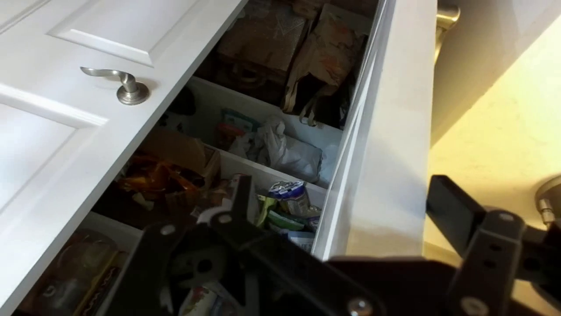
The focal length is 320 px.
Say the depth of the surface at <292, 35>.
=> Approximately 1422 mm.
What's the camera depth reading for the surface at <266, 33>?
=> It's 1416 mm away.
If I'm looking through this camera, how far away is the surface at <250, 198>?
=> Close to 132 mm.
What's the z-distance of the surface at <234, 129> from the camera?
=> Approximately 1436 mm.
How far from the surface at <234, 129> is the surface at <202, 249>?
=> It's about 1348 mm.
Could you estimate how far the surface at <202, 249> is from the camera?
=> It's 111 mm away.
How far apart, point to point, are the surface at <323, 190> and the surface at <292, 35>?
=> Roughly 734 mm.
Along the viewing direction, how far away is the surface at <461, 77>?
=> Depth: 608 mm.
